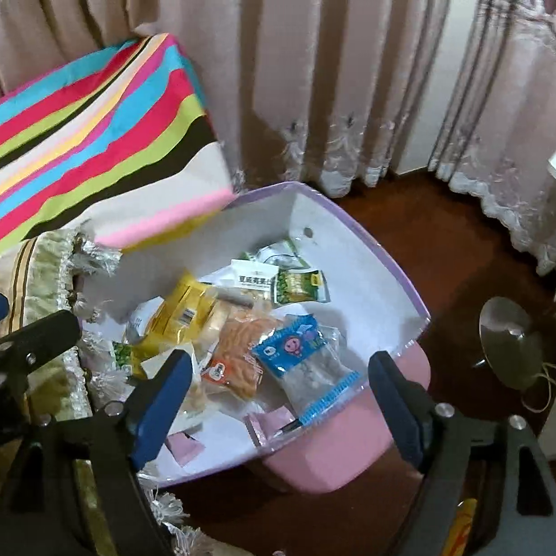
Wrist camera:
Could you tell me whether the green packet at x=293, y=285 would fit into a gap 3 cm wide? No
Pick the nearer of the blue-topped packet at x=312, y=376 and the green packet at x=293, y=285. The blue-topped packet
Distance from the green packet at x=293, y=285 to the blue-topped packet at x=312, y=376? About 14 cm
